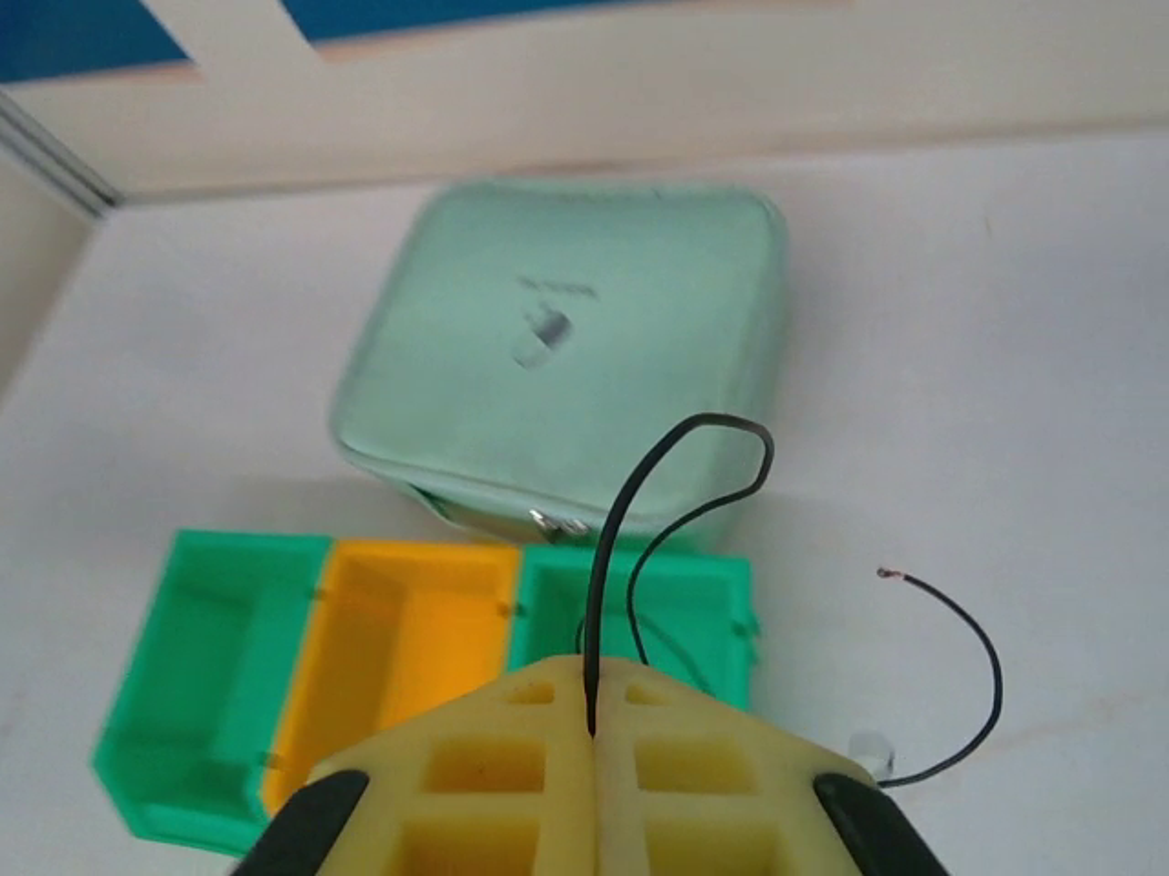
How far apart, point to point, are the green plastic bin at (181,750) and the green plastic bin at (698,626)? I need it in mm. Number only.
335

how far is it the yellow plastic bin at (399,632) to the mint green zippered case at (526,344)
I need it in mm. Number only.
204

